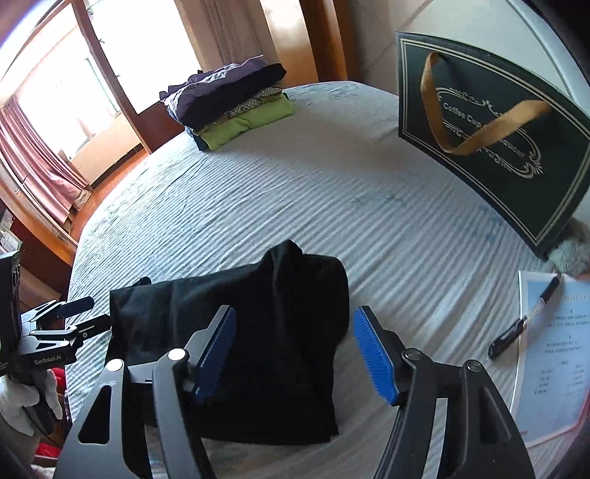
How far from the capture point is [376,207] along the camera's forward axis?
240 millimetres

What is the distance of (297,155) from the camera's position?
0.328 m

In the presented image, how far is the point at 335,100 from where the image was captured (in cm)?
43.4

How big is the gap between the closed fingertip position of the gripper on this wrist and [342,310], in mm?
64

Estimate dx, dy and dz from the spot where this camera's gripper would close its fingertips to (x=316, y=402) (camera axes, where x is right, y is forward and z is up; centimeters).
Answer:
(1.6, 1.1, -7.7)

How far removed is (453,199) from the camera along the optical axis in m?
0.221

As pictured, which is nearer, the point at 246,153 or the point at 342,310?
the point at 342,310

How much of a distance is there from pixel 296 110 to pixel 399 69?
272mm

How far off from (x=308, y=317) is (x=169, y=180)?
1.300ft

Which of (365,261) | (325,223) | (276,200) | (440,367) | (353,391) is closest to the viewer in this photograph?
(440,367)

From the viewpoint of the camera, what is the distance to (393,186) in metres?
0.251

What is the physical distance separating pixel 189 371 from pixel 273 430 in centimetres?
11.6

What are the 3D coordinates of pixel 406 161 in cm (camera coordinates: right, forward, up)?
(15.9, 27.3, 12.5)

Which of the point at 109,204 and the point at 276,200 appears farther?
the point at 109,204

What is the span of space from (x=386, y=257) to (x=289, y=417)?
0.164 m

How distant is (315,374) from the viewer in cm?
15.3

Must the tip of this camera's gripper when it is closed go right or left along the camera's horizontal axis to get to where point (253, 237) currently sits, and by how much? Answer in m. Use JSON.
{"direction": "left", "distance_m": 0.046}

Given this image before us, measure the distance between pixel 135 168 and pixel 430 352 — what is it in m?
0.755

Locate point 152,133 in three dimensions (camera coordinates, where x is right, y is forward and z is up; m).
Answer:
(-1.065, 1.313, 0.882)

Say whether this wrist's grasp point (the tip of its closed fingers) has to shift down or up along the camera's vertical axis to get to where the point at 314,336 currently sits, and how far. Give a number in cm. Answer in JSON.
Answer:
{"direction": "down", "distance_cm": 3.1}

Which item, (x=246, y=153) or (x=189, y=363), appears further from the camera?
(x=246, y=153)

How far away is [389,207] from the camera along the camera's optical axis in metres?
0.236

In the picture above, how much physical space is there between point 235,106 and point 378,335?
18.16 inches

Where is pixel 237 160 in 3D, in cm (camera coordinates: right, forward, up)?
(-9.6, 36.3, 15.5)

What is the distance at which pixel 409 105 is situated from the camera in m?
0.245

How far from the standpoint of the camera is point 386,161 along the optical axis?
0.920ft

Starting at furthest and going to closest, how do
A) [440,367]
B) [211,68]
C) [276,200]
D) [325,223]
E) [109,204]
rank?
[211,68]
[109,204]
[276,200]
[325,223]
[440,367]
